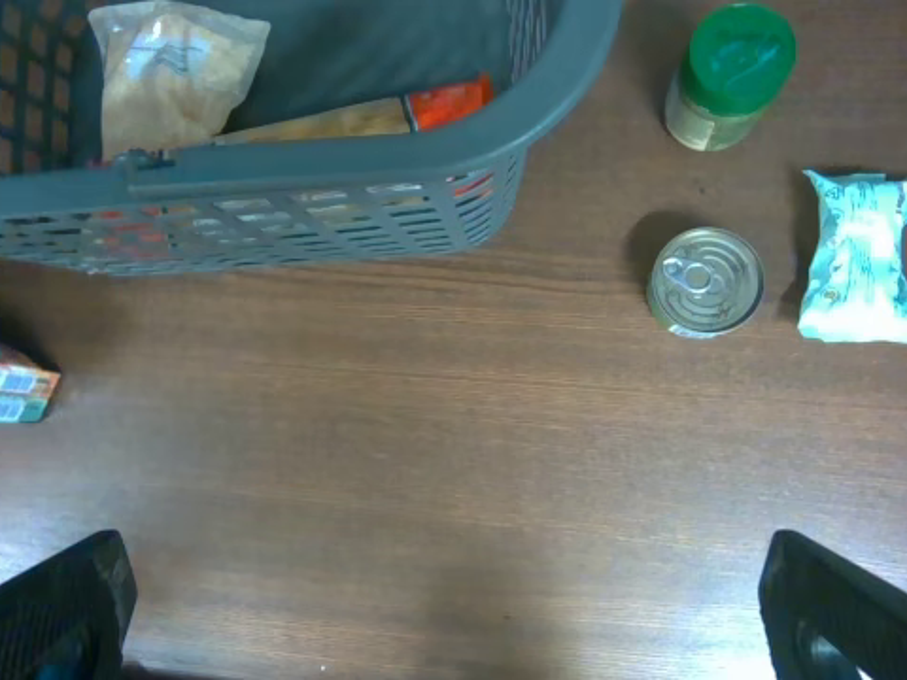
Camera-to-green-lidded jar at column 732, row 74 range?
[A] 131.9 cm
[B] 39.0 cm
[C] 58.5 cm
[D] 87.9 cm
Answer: B
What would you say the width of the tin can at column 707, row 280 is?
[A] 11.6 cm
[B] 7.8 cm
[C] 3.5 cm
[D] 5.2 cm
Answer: B
